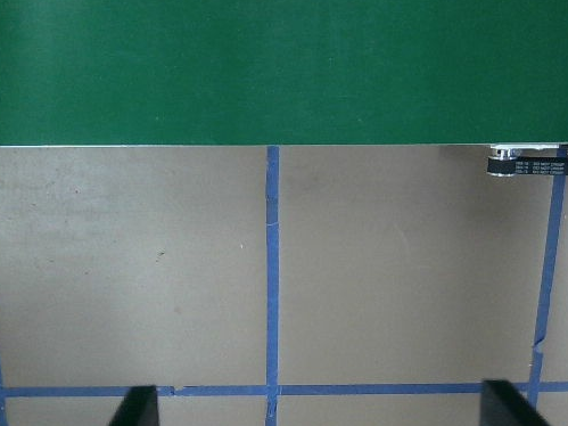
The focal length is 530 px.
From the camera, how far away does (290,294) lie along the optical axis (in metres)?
0.458

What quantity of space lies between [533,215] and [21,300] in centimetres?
44.4

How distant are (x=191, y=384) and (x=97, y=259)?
0.141 m

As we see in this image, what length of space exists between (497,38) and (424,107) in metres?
0.065

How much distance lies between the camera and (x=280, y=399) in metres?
0.483

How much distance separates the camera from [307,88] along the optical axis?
1.140ft

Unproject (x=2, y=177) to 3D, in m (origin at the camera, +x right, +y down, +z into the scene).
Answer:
(-0.230, -0.029, 0.428)

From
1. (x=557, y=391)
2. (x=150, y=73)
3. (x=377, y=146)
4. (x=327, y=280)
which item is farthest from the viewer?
(x=557, y=391)

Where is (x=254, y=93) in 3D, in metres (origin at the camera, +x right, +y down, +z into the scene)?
(-0.020, -0.079, 0.348)

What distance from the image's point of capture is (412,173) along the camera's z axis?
1.425 feet

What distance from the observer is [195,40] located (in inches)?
13.37

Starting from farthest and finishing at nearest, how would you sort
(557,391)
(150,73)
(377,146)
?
(557,391)
(377,146)
(150,73)

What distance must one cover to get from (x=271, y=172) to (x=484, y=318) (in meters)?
0.228

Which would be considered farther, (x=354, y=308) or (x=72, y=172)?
(x=354, y=308)

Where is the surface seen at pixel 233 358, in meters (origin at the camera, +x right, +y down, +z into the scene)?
(-0.045, 0.129, 0.472)

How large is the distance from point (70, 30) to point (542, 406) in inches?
19.83

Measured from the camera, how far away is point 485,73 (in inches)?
13.68

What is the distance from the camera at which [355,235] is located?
0.447m

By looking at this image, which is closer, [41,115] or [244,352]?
[41,115]

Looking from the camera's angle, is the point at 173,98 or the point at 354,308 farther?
the point at 354,308

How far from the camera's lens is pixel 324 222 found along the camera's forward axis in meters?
0.444

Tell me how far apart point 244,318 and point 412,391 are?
0.551 ft

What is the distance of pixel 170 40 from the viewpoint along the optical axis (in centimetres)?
33.9
